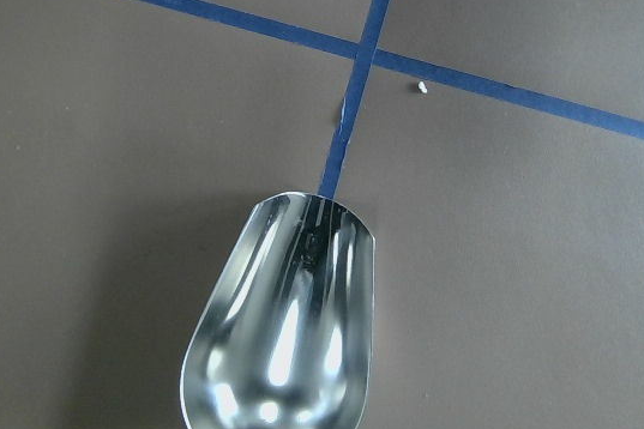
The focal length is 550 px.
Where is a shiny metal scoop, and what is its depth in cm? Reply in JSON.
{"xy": [278, 354], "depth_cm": 29.8}
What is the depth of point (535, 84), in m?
0.328
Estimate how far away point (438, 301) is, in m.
0.324
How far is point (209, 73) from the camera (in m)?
0.329
